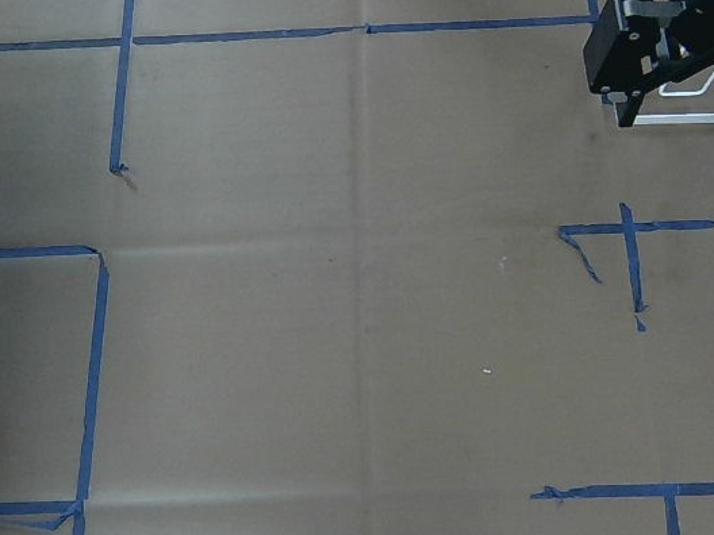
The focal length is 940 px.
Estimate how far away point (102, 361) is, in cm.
84.9
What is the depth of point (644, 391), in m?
0.81
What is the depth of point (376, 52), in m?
0.97
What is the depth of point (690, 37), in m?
0.47
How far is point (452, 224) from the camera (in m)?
0.88
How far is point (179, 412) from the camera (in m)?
0.83
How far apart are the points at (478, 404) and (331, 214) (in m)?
0.23
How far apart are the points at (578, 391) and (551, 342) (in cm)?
4.8
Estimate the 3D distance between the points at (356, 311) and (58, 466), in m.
0.29
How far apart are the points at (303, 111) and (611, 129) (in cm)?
30.2
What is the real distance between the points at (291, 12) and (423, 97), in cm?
17.5
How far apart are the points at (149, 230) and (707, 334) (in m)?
0.52
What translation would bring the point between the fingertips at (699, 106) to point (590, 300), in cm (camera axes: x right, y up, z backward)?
1.0, -13.0, -28.6
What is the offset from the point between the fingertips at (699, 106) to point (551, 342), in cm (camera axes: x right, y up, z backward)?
-2.8, -16.6, -27.2
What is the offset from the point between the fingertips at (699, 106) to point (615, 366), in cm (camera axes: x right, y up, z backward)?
2.7, -18.6, -26.4
